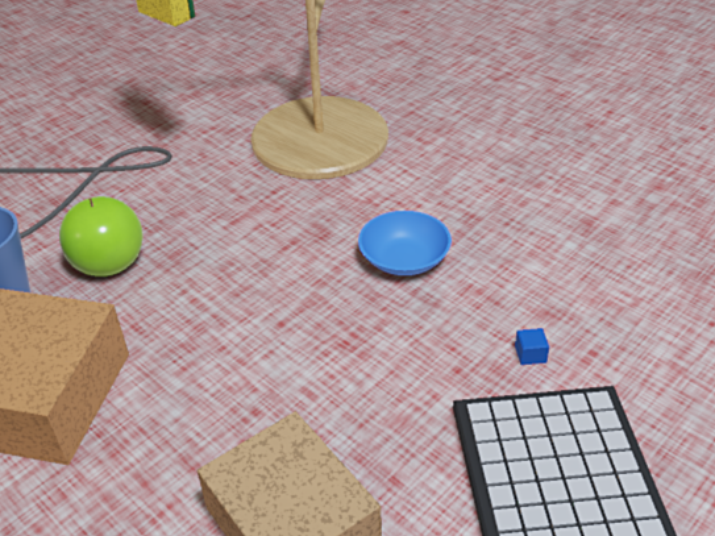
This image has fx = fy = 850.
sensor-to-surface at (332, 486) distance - 584 millimetres
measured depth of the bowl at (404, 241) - 847 millimetres
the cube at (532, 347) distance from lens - 713 millimetres
